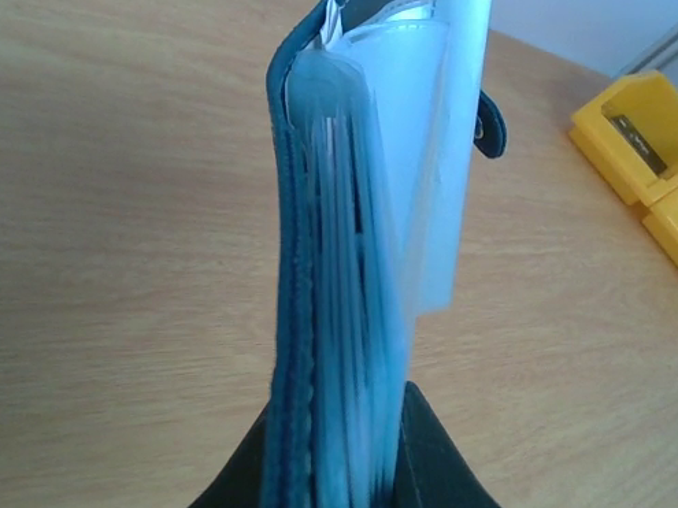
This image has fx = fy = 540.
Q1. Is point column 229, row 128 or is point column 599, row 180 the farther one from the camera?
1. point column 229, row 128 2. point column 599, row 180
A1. 2.

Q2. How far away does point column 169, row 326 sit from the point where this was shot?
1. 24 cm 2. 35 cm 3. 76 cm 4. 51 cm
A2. 1.

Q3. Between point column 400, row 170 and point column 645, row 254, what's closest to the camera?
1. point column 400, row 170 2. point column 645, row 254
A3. 1.

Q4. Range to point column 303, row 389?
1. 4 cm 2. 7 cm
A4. 2.

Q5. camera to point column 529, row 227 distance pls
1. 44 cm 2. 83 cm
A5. 1.

